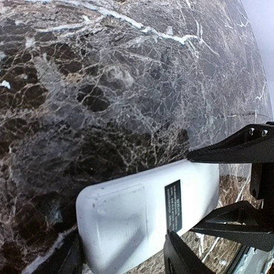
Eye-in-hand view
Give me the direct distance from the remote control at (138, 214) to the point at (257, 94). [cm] 38.4cm
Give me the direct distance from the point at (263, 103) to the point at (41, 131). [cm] 47.3cm
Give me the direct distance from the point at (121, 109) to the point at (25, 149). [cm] 5.9cm
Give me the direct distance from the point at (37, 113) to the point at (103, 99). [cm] 3.8cm
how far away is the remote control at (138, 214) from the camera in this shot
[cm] 9.8cm
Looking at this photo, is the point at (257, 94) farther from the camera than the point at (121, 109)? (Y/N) Y
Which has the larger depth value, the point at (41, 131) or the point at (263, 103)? The point at (263, 103)
